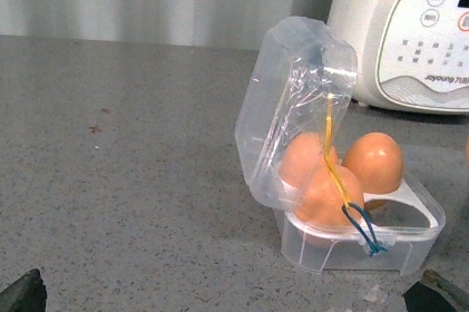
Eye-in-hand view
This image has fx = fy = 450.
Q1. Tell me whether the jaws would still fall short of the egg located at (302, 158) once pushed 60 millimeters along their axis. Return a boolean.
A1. True

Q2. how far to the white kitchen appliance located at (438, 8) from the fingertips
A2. 44.8 centimeters.

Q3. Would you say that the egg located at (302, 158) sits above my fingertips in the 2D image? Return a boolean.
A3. True.

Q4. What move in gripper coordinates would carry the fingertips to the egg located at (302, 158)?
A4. Right: 5.2 centimeters, down: 3.2 centimeters and forward: 13.4 centimeters.

